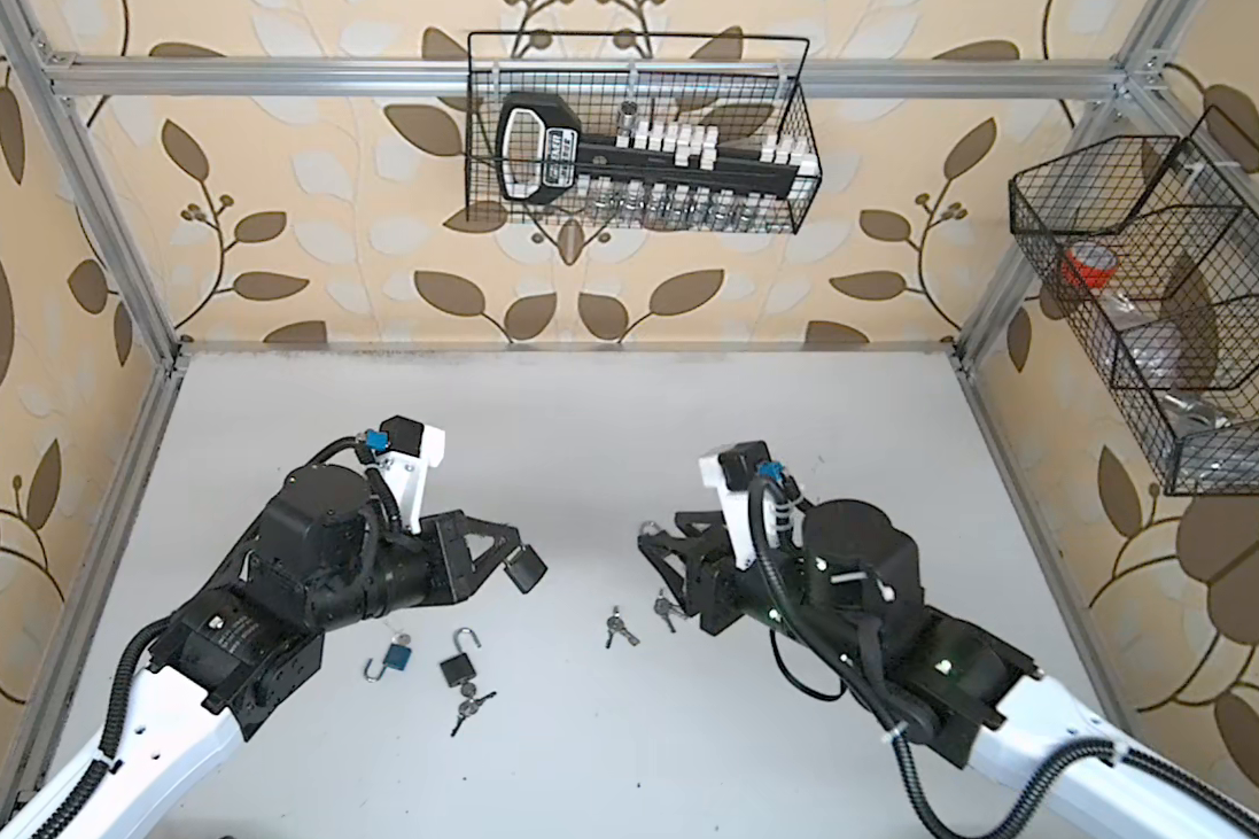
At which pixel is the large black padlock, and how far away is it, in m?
(456, 670), 0.916 m
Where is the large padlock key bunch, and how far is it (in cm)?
(469, 702), 89.2 cm
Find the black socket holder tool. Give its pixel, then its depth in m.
(543, 152), 0.857 m
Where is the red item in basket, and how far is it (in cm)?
(1089, 264), 89.9 cm
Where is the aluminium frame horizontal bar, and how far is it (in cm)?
(68, 77), 92.9 cm
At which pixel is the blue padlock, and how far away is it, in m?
(397, 657), 0.929 m
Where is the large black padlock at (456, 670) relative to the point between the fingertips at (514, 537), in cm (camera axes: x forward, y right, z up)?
21.0, -6.4, -17.0
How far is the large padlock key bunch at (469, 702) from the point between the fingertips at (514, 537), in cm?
27.6
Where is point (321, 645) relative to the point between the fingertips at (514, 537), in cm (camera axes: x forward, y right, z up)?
-15.7, -12.5, -5.1
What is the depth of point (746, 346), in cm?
125.6
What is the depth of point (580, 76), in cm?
92.2
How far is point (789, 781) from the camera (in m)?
0.85
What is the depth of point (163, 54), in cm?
93.4
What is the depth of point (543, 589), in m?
0.70
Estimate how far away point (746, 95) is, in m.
0.94
